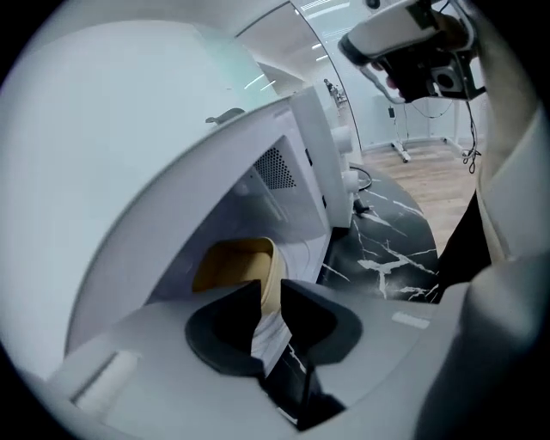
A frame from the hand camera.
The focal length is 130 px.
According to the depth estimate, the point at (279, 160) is 5.6 in from the camera.
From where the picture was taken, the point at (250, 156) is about 3.5 in away.
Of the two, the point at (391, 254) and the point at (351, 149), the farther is the point at (391, 254).
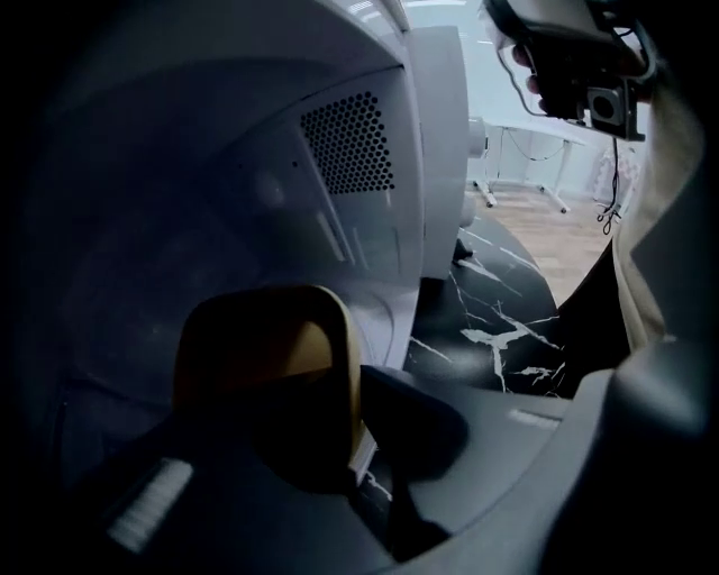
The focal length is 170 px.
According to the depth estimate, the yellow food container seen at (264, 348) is 5.6 in from the camera.
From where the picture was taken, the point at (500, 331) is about 6.4 in away.
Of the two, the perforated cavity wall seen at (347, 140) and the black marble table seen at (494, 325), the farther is the black marble table.
